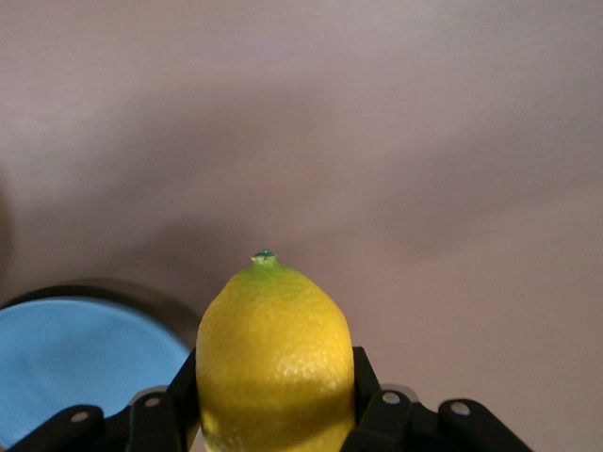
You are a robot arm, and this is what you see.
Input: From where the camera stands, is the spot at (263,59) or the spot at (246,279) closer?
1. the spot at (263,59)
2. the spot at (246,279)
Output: 2.
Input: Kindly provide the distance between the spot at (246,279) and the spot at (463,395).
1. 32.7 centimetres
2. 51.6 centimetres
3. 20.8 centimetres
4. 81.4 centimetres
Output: 1.
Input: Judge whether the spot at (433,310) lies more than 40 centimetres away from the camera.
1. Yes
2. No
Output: 2.
